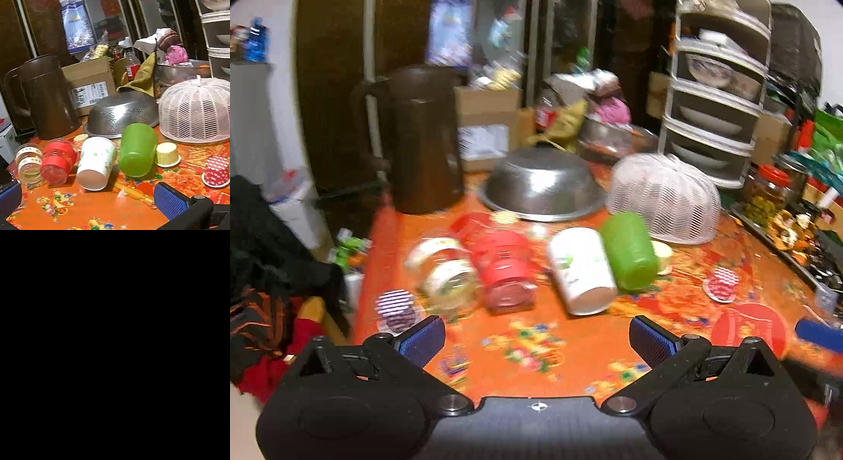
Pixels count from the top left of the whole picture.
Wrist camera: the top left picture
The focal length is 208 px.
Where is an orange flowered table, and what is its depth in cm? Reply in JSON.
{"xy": [119, 215], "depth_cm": 28.7}
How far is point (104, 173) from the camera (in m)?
0.329
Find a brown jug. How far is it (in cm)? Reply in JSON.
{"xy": [46, 98], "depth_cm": 62.0}
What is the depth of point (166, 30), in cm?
61.8
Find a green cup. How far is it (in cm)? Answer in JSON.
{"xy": [137, 150], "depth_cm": 33.3}
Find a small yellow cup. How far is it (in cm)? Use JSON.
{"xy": [168, 154], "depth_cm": 34.4}
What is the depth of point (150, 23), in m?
1.053
